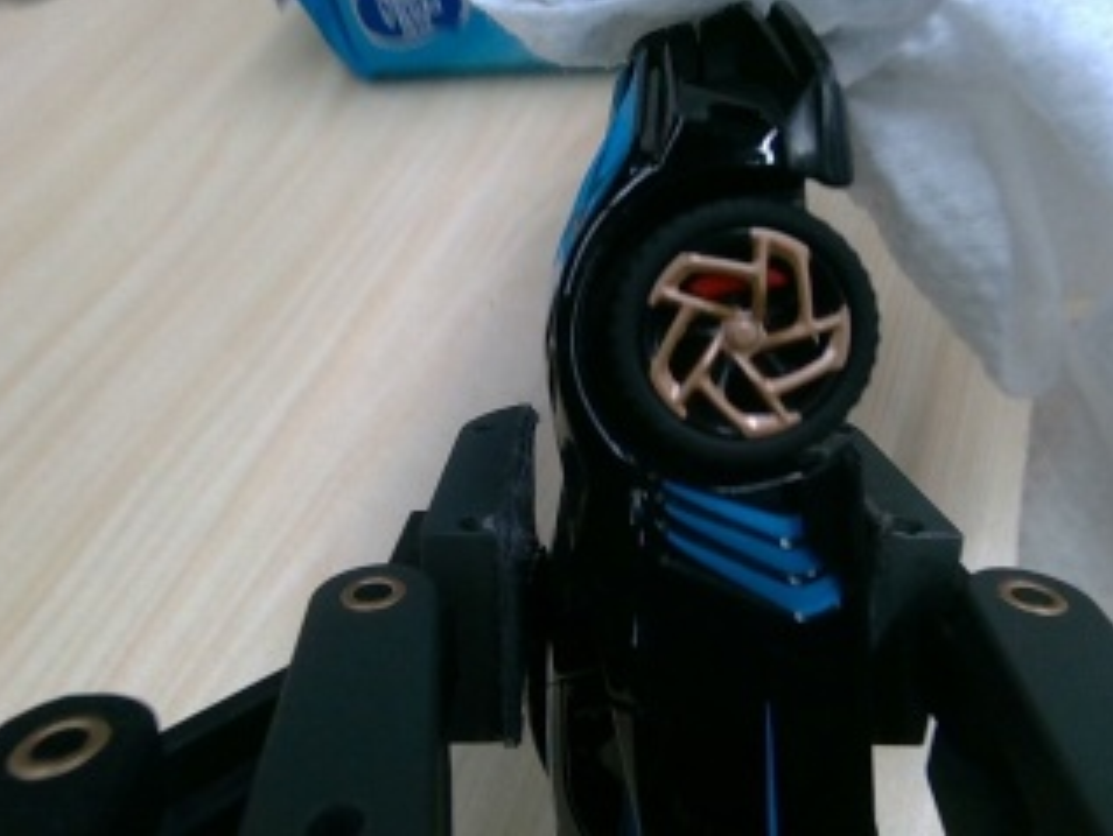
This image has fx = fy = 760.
The breadth of the wheel at (740, 348) is about 2.6cm.
The distance from the camera to the wheel at (740, 348) comes out to 7.2cm.
